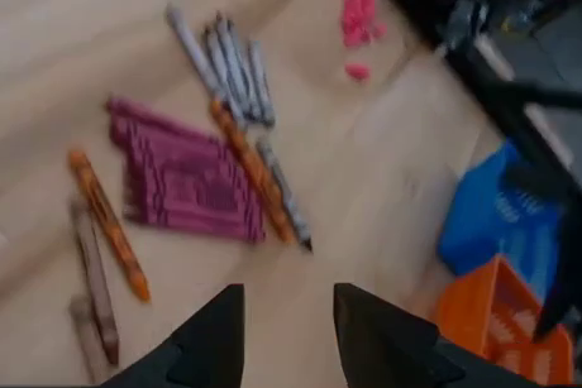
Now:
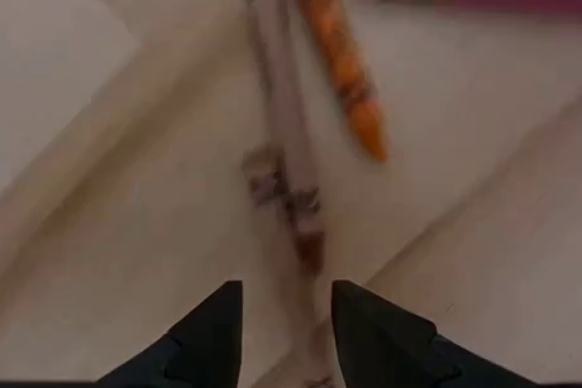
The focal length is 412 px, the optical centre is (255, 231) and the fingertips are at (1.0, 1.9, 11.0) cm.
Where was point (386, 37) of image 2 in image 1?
[142, 243]
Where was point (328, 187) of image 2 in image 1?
[120, 317]
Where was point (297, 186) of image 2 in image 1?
[104, 314]
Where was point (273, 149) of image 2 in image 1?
[88, 296]
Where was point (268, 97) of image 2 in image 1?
[85, 270]
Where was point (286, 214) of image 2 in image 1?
[97, 331]
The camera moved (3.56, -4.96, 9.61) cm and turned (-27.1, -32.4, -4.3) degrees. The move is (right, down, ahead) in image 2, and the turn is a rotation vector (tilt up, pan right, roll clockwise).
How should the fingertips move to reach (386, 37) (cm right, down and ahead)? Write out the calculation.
In image 1: (142, 243)
Lens distortion: small, but there's too little parallax to triangulate reliably
Estimated depth ~ 11.4 cm
Right of the camera = (x - centre x) * depth / focal length = (386 - 255) * 11.4 / 412 = 3.6 cm
Down from the camera = (y - centre y) * depth / focal length = (37 - 231) * 11.4 / 412 = -5.4 cm
From the fingertips = (right, down, depth) - fingertips = (3.6, -5.4, 11.4) - (1.0, 1.9, 11.0) = (2.6, -7.3, 0.4) cm
Between the fingers? no
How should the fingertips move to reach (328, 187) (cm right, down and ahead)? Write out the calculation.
In image 1: (120, 317)
Lens distortion: small
Without the rotation = (120, 317) rotated by (27.1, 32.4, 4.3) degrees = (366, 112)
Shift in y = 112 - 187 = -75 px
Pixels from centre = 112 - 231 = -119 px
Depth = (focal length * move down - pixels from centre * move ahead) / shift = (412 * (-4.96) - (-119) * 9.61) / (-75) = (-2043.52 - (-1143.59)) / (-75) = -899.93 / (-75) = 12.0 cm
Right of the camera = (x - centre x) * depth / focal length = (328 - 255) * 12.0 / 412 = 2.1 cm
Down from the camera = (y - centre y) * depth / focal length = (187 - 231) * 12.0 / 412 = -1.3 cm
From the fingertips = (right, down, depth) - fingertips = (2.1, -1.3, 12.0) - (1.0, 1.9, 11.0) = (1.1, -3.2, 1.0) cm
Between the fingers? no
